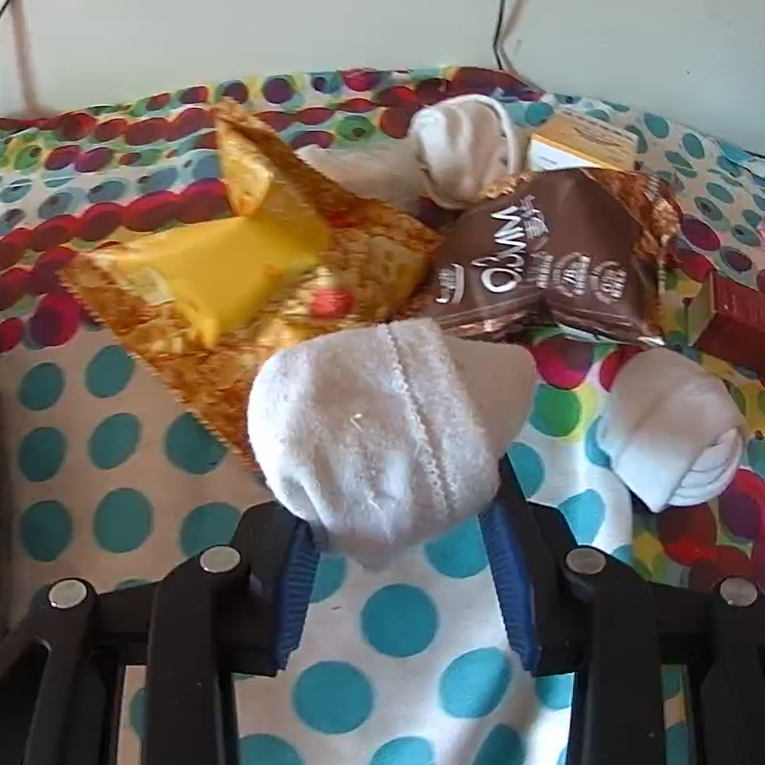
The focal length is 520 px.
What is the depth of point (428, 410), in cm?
9.5
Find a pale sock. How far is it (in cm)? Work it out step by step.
Location: (379, 430)
Edges: (251, 398), (497, 472)
Apparent size = sqrt((497 - 251)^2 + (472 - 398)^2) = 257 px
Physical size ≈ 5.0 cm
Depth = focal length * physical size / apparent size = 520 * 5.0 / 257 = 10.1 cm
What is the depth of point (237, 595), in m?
0.07
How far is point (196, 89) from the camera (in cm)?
32.7
